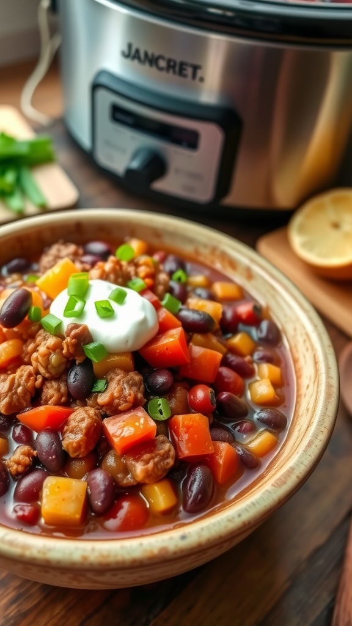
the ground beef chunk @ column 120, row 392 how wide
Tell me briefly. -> Just about 2.4 cm.
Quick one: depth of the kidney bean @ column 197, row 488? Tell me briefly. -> The camera is 31.9 cm from the kidney bean @ column 197, row 488.
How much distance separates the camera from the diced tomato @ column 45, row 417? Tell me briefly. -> Estimated at 33.4 cm.
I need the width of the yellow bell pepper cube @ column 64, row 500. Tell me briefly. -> Best guess: 1.7 cm.
